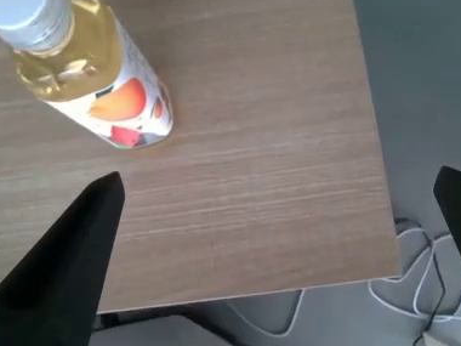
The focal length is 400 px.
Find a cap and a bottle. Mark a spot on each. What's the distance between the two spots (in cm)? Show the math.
Cap: at (26, 12), depth: about 19.4 cm
Bottle: at (83, 67), depth: about 23.3 cm
Gap in the image plane: about 1.9 cm
Depth gap = 23.3 - 19.4 = 3.9 cm
Straight-line distance = sqrt(gap in the image plane^2 + depth gap^2) = sqrt(1.9^2 + 3.9^2) = 4.3 cm
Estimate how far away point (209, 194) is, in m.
0.366
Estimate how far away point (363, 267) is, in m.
0.347
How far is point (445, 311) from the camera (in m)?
1.018
